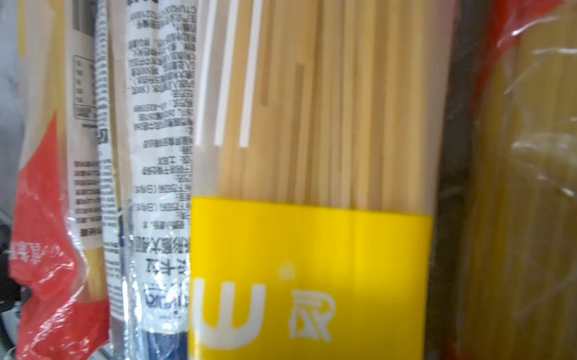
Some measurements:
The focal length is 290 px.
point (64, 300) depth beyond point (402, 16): 10.2 cm
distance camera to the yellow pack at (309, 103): 6.2 cm
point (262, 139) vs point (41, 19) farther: point (41, 19)
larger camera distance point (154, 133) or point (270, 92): point (154, 133)
